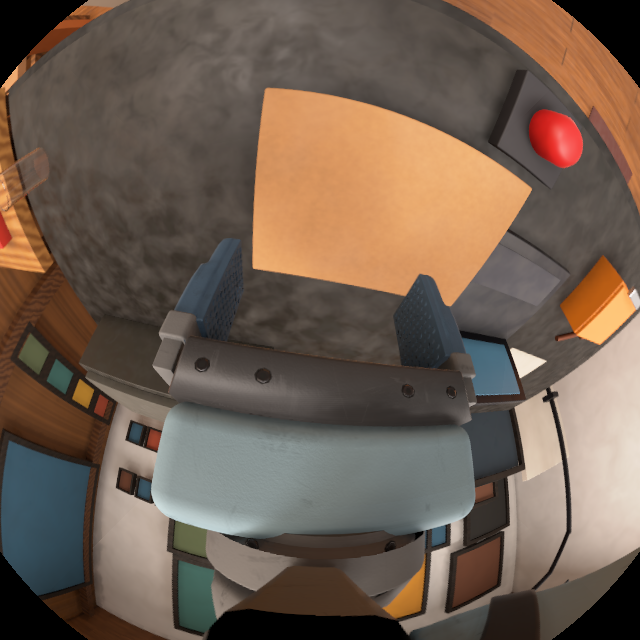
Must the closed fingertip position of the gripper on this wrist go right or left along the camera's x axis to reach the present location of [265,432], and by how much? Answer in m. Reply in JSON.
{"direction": "left", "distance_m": 0.017}

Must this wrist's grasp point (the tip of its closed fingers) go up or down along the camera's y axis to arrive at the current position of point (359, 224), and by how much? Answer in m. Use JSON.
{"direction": "up", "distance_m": 0.054}

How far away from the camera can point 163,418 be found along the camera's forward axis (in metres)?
0.470

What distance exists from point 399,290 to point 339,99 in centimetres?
18.1

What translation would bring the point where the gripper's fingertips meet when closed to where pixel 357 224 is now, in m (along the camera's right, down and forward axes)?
(0.026, -0.054, 0.048)

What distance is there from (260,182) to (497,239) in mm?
210

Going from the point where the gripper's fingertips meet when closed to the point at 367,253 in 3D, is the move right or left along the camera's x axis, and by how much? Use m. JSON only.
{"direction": "right", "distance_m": 0.037}

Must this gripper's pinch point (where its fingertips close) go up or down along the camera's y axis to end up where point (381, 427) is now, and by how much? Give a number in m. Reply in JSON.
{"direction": "down", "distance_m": 0.052}

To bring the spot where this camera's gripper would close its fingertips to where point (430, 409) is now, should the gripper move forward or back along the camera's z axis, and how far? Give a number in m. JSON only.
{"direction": "back", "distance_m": 0.065}

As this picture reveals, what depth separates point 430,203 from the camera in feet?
0.509

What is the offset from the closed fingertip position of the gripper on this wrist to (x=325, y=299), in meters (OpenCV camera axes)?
(0.004, -0.008, 0.220)

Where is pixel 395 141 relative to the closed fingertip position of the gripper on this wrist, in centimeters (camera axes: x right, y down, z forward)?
(4.6, -9.7, -0.8)

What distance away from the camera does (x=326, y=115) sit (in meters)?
0.112

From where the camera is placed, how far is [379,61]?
4.32 inches

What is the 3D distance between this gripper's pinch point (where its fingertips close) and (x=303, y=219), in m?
0.076

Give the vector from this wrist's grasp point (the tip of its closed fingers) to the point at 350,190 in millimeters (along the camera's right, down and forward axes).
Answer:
(18, -72, 25)

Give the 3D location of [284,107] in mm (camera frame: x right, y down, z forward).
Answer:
(-22, -135, 107)

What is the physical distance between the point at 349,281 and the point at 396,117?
15.2cm

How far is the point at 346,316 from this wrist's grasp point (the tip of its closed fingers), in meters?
0.252

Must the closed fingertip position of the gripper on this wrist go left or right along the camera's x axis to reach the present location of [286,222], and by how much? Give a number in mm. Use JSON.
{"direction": "left", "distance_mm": 31}
